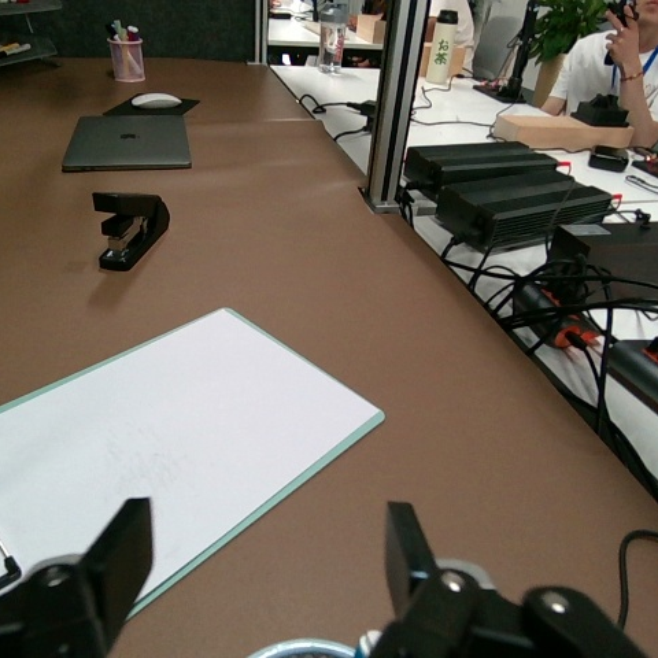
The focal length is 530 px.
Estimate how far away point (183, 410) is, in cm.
44.3
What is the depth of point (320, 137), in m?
1.115
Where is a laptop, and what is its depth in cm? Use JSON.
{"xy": [119, 143], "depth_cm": 97.6}
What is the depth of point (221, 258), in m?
0.663
